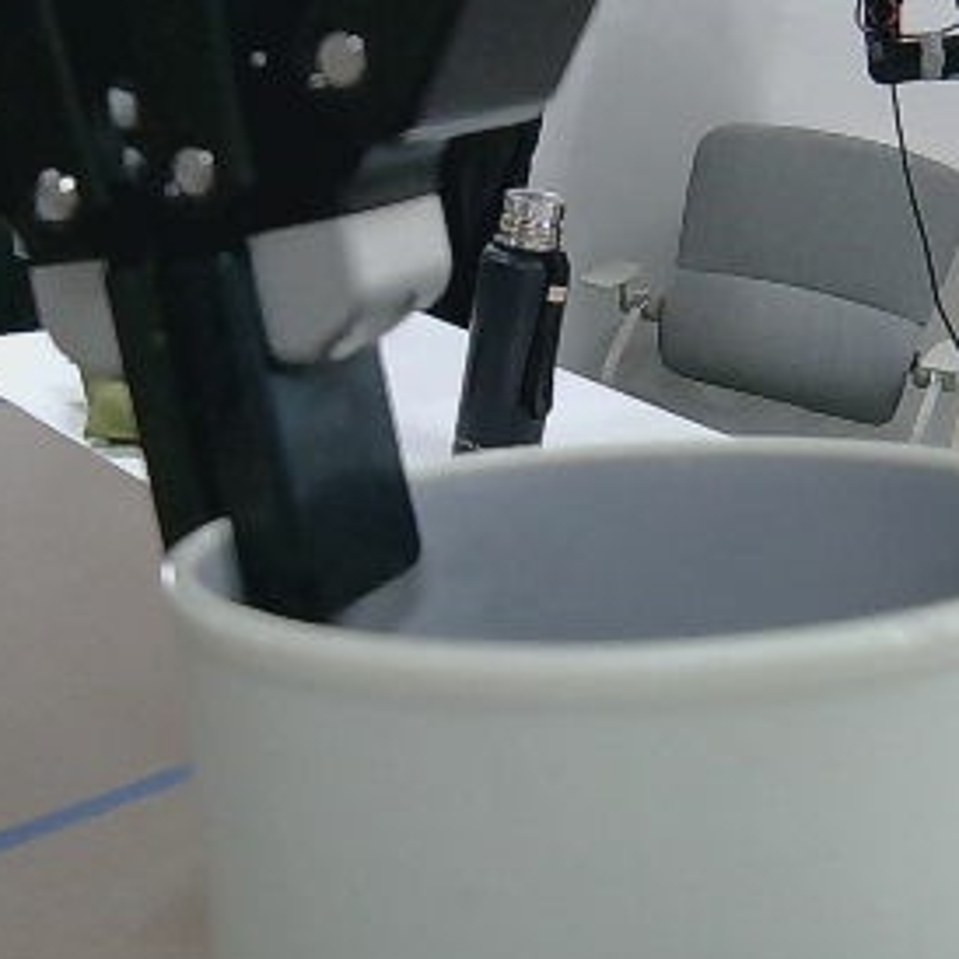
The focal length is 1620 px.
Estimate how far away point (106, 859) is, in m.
0.59
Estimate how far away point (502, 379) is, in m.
1.25
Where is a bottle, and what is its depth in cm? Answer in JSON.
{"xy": [526, 264], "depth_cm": 122.1}
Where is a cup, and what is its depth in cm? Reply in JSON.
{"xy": [666, 883], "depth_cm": 11.2}
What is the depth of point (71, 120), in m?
0.16
